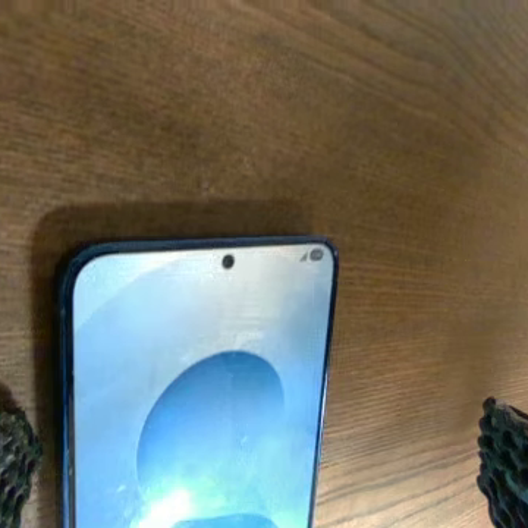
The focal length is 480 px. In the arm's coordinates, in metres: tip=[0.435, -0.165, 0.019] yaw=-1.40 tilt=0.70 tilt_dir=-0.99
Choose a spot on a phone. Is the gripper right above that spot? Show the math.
Phone: pixel (195, 316)
Spot straight below the gripper: (197, 391)
Offset right in the picture ~ -0.001 m
Offset up in the picture ~ 0.019 m
Picture right, in the arm's axes = (cos(yaw), sin(yaw)) = (cos(-1.40), sin(-1.40)) = (0.170, -0.985)
Picture up, in the arm's axes = (-sin(yaw), cos(yaw)) = (0.985, 0.170)
Move = offset right * picture right + offset up * picture up = -0.001 * (0.170, -0.985) + 0.019 * (0.985, 0.170) = (0.019, 0.004) m
Target = tip + move = (0.435, -0.165) + (0.019, 0.004) = (0.454, -0.161) m
Length of the move = sqrt(0.019**2 + 0.004**2) = 0.019 m
Lined up (within 0.02 m)? 0.019 < 0.02, so yes
